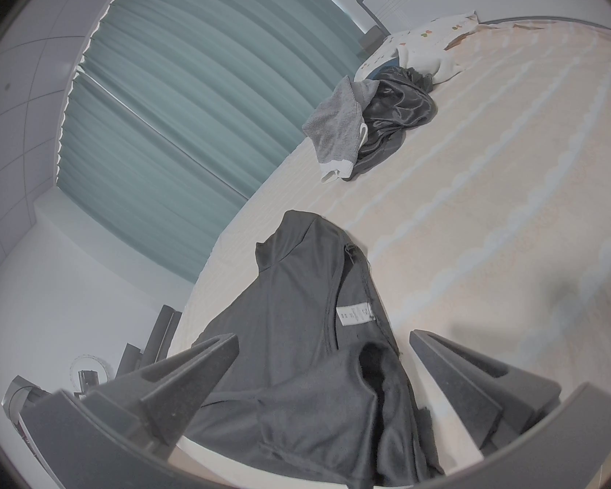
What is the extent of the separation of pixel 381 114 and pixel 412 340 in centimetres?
38.6

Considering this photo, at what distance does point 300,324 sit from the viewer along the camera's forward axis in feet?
0.766

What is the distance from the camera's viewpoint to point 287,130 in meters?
1.379

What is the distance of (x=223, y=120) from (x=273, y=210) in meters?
1.188

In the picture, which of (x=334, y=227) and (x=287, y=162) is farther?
(x=287, y=162)

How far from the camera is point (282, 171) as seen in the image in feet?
3.359

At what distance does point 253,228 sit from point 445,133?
675mm

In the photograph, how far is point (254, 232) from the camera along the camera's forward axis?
0.689 metres

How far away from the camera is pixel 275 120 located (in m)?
1.321

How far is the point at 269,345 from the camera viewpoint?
0.253m

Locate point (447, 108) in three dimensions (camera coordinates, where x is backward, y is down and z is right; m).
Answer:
(-0.229, -0.237, 0.241)

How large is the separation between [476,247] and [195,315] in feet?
3.076

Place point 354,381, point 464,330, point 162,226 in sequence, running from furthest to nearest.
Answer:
point 162,226
point 354,381
point 464,330

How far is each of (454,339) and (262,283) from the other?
0.334 meters

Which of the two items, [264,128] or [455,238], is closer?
[455,238]

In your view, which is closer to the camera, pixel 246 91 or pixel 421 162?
pixel 421 162

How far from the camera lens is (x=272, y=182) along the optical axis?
3.462 ft

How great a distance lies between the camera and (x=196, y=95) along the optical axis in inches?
43.88

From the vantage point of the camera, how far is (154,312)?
196.1 centimetres

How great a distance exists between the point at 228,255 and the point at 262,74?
4.328ft

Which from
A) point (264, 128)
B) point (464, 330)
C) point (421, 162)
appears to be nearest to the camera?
point (464, 330)

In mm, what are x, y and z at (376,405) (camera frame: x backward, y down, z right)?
(-110, 122, 52)

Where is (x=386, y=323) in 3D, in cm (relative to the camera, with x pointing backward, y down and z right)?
(-14.8, 6.9, 6.9)
